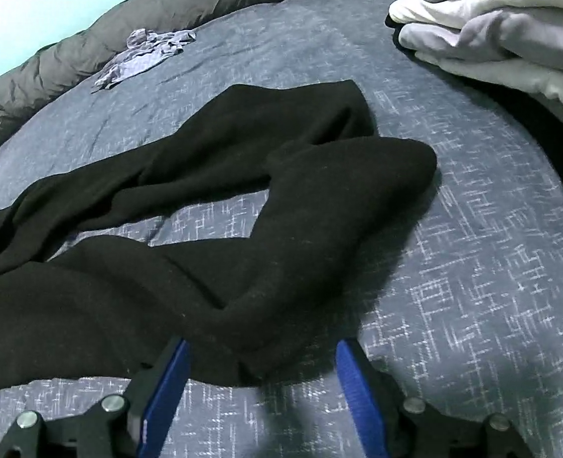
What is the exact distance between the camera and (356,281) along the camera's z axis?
17.1 centimetres

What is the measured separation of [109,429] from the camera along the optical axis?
0.057m

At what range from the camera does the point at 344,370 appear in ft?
0.345

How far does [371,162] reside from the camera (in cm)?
17.2

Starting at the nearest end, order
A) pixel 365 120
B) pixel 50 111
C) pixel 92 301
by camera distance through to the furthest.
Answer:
pixel 92 301
pixel 365 120
pixel 50 111

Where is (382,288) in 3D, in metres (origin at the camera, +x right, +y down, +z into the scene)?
(0.057, 0.032, 0.165)

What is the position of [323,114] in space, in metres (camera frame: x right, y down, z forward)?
(0.032, -0.086, 0.221)

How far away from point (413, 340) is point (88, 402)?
221 millimetres

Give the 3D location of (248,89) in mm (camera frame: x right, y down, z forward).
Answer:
(-29, -132, 272)

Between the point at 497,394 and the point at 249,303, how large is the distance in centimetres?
13.2

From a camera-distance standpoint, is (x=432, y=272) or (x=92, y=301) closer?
(x=432, y=272)

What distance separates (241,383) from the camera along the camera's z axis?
0.486 feet

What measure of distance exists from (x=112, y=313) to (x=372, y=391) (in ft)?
0.573

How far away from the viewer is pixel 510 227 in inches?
6.35

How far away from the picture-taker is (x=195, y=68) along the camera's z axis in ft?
1.565

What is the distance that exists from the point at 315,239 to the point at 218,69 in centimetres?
41.0

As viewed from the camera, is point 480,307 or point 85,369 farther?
point 85,369

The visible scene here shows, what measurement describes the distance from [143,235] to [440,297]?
9.52 inches

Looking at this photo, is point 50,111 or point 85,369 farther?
point 50,111

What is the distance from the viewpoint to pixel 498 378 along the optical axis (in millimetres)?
112

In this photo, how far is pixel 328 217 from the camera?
0.156 m

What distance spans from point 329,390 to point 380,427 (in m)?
0.077

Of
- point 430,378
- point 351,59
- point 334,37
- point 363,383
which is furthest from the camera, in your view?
point 334,37
